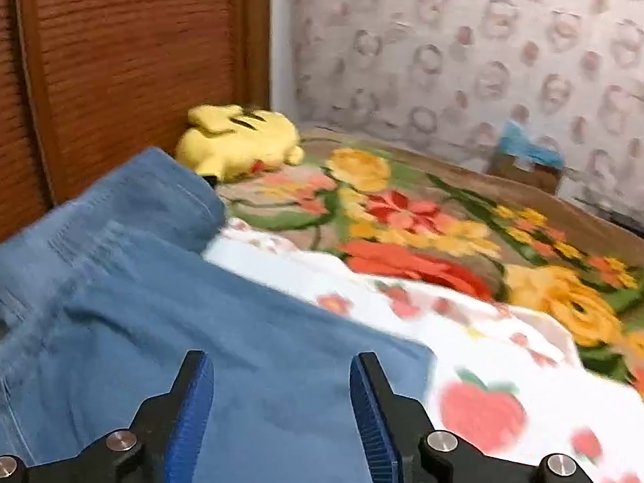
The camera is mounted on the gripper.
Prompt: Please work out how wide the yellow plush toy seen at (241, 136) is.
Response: 0.33 m.

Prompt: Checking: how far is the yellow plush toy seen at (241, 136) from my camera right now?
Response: 1.03 m.

